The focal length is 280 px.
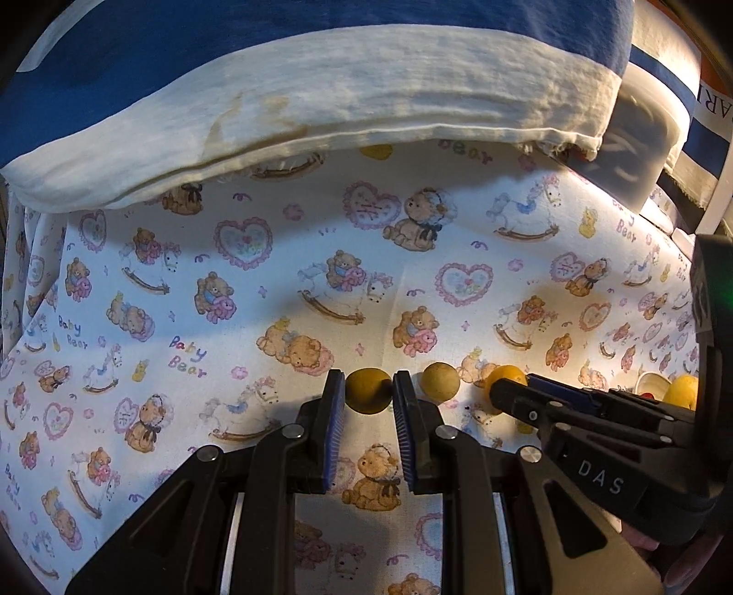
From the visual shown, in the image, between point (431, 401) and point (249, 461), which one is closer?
point (249, 461)

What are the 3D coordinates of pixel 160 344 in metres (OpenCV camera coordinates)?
(-0.140, 0.026, 0.154)

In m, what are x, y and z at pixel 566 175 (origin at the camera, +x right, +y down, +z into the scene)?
(0.111, -0.072, 0.113)

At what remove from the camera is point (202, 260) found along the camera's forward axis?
147 millimetres

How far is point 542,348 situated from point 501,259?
0.096 m

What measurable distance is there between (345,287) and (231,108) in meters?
0.115

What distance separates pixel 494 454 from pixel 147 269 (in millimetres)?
208

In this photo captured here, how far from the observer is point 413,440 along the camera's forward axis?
77mm

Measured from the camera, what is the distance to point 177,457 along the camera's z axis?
10.6cm

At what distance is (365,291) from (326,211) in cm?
5.3

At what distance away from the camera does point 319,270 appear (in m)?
0.157

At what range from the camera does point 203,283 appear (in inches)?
6.05

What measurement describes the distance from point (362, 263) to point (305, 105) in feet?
0.318

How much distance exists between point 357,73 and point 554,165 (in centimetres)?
11.5

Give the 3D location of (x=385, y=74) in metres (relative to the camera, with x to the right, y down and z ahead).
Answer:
(0.006, -0.069, 0.063)

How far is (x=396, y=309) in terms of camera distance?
6.74 inches

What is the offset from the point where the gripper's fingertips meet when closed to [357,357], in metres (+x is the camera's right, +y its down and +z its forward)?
(-0.005, -0.002, 0.043)

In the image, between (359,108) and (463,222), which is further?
(463,222)

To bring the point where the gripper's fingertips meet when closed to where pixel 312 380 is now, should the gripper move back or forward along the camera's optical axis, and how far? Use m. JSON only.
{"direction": "forward", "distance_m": 0.030}

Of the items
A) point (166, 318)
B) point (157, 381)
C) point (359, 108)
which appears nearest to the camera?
point (359, 108)

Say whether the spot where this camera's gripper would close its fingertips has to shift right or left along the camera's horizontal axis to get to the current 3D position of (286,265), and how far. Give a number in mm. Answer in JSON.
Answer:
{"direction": "left", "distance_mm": 44}

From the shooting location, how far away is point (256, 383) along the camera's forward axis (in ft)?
0.496

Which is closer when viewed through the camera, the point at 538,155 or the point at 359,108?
the point at 359,108

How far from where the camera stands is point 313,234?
0.144m

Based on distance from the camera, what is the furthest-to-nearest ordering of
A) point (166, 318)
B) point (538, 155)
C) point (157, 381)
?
point (166, 318) > point (157, 381) > point (538, 155)

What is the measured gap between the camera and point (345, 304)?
16.8cm

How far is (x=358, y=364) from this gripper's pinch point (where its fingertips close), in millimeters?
41
